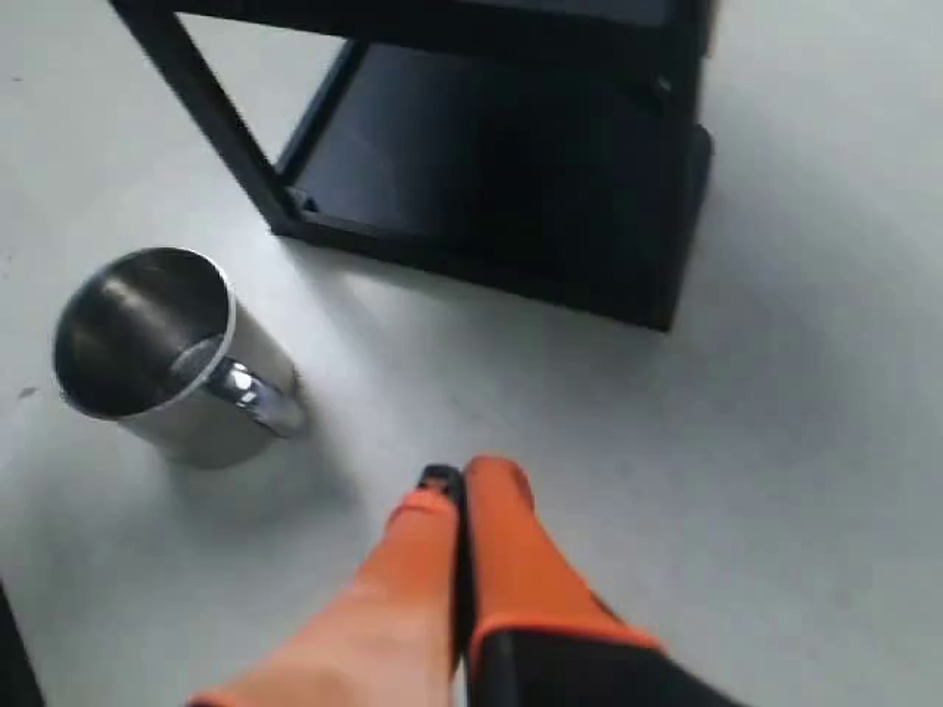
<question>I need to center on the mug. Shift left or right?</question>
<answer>It's left for the mug.</answer>
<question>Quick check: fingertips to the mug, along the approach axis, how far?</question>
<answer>The mug is 24.9 centimetres ahead.</answer>
